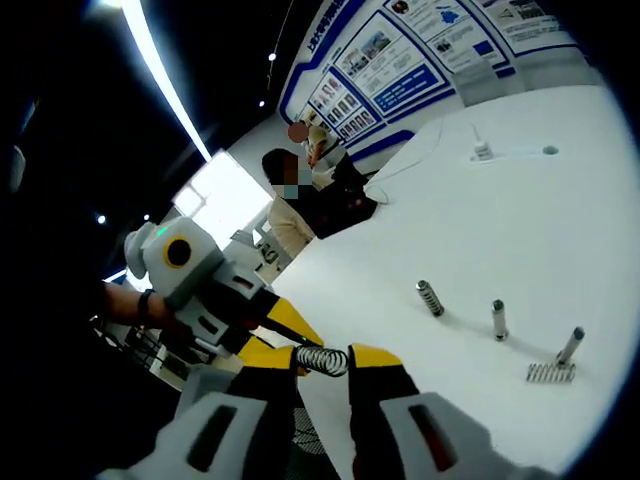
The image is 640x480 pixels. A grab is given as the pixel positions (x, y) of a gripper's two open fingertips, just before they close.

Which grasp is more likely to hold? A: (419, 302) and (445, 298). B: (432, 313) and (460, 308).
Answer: A

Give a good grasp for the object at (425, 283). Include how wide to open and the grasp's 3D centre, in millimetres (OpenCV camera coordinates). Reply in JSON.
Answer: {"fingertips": [[421, 311], [441, 289]], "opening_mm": 35, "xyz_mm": [120, 58, 207]}

